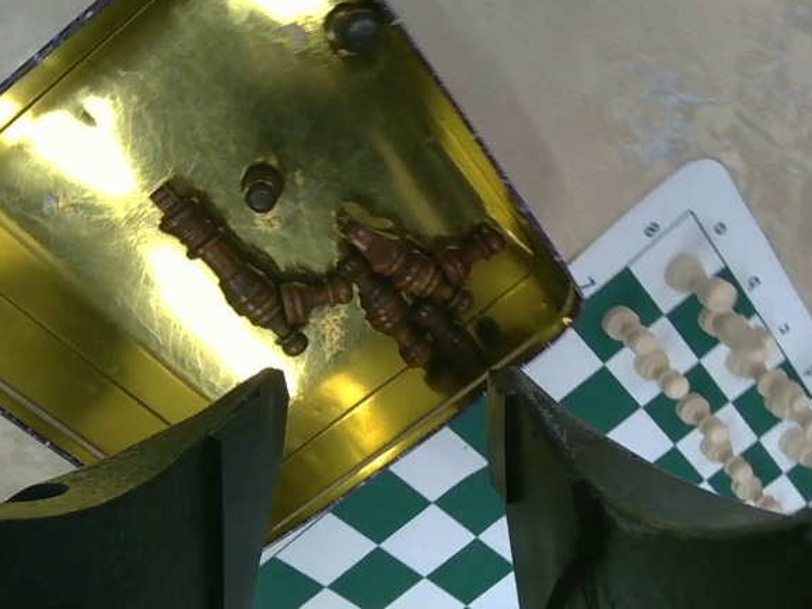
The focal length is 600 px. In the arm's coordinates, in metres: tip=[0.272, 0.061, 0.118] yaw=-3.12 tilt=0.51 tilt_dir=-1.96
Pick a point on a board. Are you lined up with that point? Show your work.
Board: at (402, 549)
Where the gripper would land: (354, 262)
Gap right in the image ≈ 0.022 m
Gap up in the image ≈ -0.168 m
Image right, in the arm's axes = (cos(yaw), sin(yaw)) = (cos(-3.12), sin(-3.12)) = (-1.000, -0.022)
Image up, in the arm's axes = (-sin(yaw), cos(yaw)) = (0.022, -1.000)
Move = gap right × image right + gap up × image up = 0.022 × (-1.000, -0.022) + (-0.168) × (0.022, -1.000) = (-0.026, 0.168) m
Target = tip + move = (0.272, 0.061) + (-0.026, 0.168) = (0.246, 0.229) m
Length of the move = √((-0.026)² + 0.168²) = 0.170 m
Lined up (within 0.02 m)? 0.170 ≥ 0.02, so no
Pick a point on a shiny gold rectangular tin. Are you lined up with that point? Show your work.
Shiny gold rectangular tin: at (7, 259)
Where the gripper would land: (354, 262)
Gap right in the image ≈ -0.123 m
Gap up in the image ≈ 0.005 m
Image right, in the arm's axes = (cos(yaw), sin(yaw)) = (cos(-3.12), sin(-3.12)) = (-1.000, -0.022)
Image up, in the arm's axes = (-sin(yaw), cos(yaw)) = (0.022, -1.000)
Move = gap right × image right + gap up × image up = -0.123 × (-1.000, -0.022) + 0.005 × (0.022, -1.000) = (0.123, -0.002) m
Target = tip + move = (0.272, 0.061) + (0.123, -0.002) = (0.395, 0.059) m
Length of the move = √(0.123² + (-0.002)²) = 0.123 m
Lined up (within 0.02 m)? 0.123 ≥ 0.02, so no
